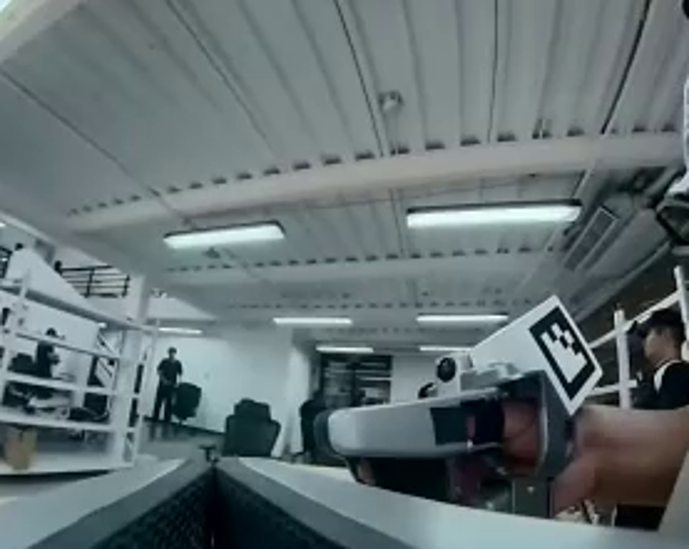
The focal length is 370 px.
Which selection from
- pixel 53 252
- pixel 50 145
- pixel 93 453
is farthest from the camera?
pixel 53 252

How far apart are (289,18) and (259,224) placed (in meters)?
1.663

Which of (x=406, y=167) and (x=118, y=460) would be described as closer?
(x=406, y=167)

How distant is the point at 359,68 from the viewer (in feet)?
6.443

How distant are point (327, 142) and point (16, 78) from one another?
2125mm

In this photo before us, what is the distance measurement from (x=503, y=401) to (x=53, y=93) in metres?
2.749

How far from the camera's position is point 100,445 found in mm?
3720

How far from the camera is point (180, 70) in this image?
183.7 centimetres

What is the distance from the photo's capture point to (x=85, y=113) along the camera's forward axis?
1.998 m

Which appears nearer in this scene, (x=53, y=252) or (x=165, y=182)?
(x=165, y=182)

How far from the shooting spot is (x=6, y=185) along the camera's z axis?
8.470 ft

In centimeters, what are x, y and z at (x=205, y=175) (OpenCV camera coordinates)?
(-108.0, -82.0, 283.2)

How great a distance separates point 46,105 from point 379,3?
216.9 cm

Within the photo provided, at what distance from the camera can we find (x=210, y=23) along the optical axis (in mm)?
1596

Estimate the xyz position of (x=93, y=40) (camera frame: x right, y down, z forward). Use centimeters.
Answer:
(-125.1, -131.5, 152.4)

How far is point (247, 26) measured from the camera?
164.4 cm

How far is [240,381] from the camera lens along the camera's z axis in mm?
4984

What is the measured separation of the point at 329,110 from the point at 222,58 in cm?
72.4

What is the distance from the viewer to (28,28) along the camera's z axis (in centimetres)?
117.3

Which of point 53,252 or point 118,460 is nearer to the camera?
point 118,460

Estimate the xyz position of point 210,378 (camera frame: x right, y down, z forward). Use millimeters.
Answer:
(-1821, 1504, 4968)

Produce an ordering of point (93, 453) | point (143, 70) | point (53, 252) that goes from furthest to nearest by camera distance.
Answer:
point (53, 252) > point (93, 453) > point (143, 70)

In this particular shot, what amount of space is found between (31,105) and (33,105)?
18mm
